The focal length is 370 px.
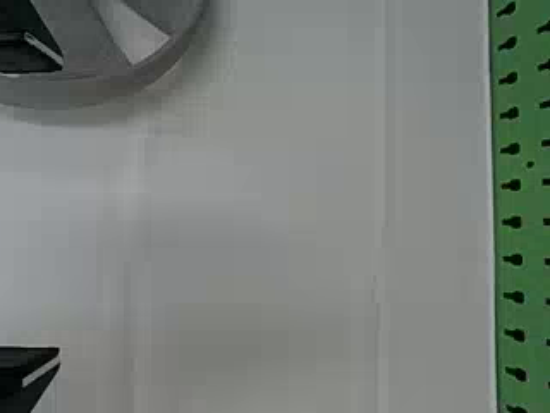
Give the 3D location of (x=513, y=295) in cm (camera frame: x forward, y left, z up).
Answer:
(52.5, -32.0, -12.0)

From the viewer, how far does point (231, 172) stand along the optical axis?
375 mm

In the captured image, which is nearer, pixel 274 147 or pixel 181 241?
pixel 181 241

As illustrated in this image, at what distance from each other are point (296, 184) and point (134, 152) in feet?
0.564

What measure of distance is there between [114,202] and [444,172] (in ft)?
1.370

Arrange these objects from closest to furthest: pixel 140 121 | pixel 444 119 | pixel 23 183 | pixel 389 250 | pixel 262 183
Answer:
pixel 23 183, pixel 140 121, pixel 262 183, pixel 389 250, pixel 444 119

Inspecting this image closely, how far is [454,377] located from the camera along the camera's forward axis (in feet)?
1.645

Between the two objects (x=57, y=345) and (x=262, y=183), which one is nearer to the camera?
(x=57, y=345)

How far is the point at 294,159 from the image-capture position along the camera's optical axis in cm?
41.0

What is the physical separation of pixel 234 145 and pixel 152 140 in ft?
0.273

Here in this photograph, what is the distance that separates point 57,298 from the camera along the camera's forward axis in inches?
11.48

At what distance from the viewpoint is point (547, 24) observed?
1.672 ft

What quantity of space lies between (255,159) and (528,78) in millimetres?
401

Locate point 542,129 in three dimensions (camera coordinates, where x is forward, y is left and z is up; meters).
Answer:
(0.504, -0.341, 0.098)

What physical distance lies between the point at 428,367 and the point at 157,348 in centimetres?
34.4

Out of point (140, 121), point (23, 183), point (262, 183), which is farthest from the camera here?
point (262, 183)

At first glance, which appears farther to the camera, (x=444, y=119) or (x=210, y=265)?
(x=444, y=119)

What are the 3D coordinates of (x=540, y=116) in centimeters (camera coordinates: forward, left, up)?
(50.8, -34.1, 11.7)

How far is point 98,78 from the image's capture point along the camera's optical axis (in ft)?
0.888

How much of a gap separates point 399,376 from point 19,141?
47.3 centimetres

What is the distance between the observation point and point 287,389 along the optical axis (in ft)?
1.259

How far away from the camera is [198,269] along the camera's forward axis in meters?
0.350

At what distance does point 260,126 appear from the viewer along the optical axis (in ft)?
1.294
